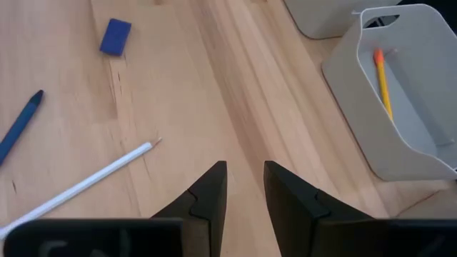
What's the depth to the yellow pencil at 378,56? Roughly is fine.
About 34 cm.
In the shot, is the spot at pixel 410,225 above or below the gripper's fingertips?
Below.
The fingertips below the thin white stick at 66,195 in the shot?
No.
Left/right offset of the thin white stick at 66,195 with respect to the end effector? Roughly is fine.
Left 14 cm.
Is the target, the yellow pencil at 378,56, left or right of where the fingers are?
Right.
